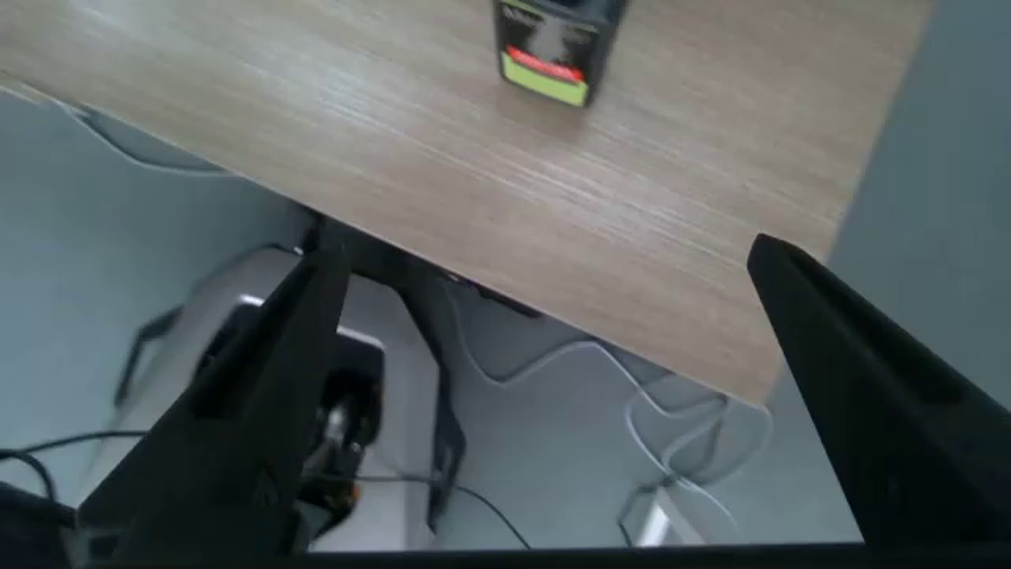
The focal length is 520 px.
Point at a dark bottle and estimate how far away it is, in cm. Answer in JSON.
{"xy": [552, 38], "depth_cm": 26.5}
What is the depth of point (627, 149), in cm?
34.3
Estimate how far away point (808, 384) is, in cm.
10.2
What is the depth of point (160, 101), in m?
0.349
